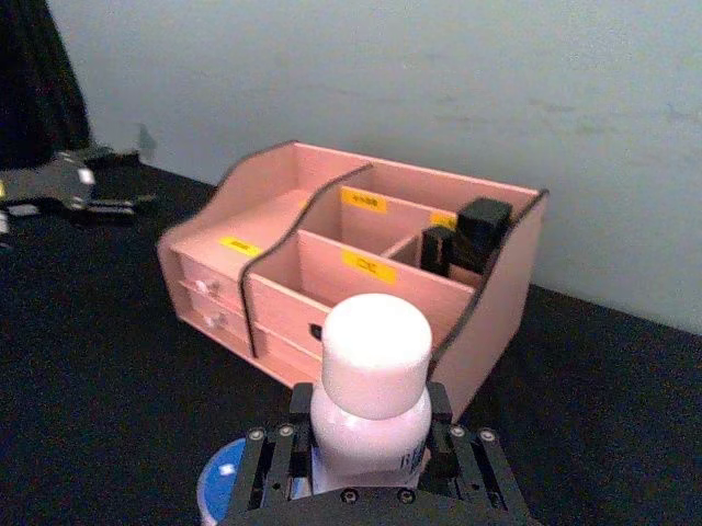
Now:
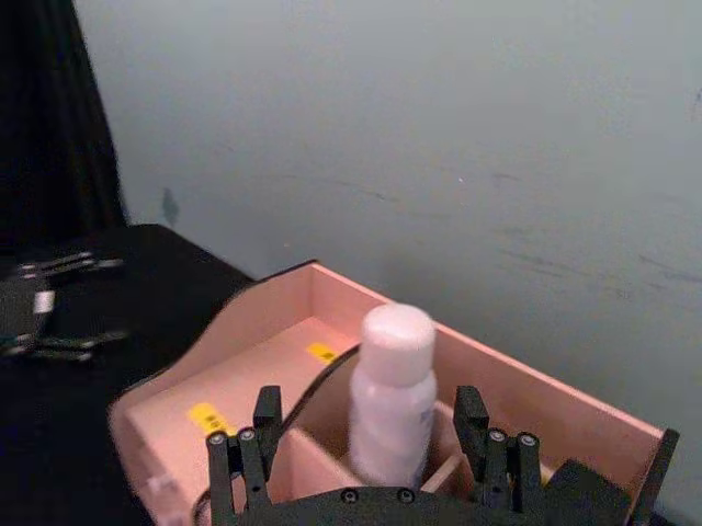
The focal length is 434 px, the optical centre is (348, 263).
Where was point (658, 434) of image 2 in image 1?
[535, 192]
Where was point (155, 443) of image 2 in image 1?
[200, 257]
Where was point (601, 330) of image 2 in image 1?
[511, 163]
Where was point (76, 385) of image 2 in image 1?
[106, 269]
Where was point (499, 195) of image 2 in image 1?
[432, 72]
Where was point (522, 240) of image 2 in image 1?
[451, 105]
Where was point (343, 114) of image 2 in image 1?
[306, 25]
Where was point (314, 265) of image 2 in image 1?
[295, 144]
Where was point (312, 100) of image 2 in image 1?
[278, 16]
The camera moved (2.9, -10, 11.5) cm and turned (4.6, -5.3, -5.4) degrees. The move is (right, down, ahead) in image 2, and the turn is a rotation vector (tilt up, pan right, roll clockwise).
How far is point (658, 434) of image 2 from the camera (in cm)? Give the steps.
Match in image 1: (535, 192)
Lens distortion: small
Without the rotation = (535, 192) rotated by (-4.6, 5.3, 5.4) degrees = (587, 245)
Disparity in y = 245 - 434 = -189 px
Pixels from centre = 245 - 263 = -18 px
Depth = (focal length × move down - pixels from centre × move ahead) / disparity = (434 × (-10) - (-18) × 11.5) / (-189) = (-4340 - (-207)) / (-189) = -4133 / (-189) = 21.9 cm
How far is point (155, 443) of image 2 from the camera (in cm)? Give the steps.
Match in image 1: (200, 257)
Lens distortion: small
Without the rotation = (200, 257) rotated by (-4.6, 5.3, 5.4) degrees = (243, 280)
Disparity in y = 280 - 443 = -163 px
Pixels from centre = 280 - 263 = 17 px
Depth = (focal length × move down - pixels from centre × move ahead) / disparity = (434 × (-10) - 17 × 11.5) / (-163) = (-4340 - 195.5) / (-163) = -4535.5 / (-163) = 27.8 cm
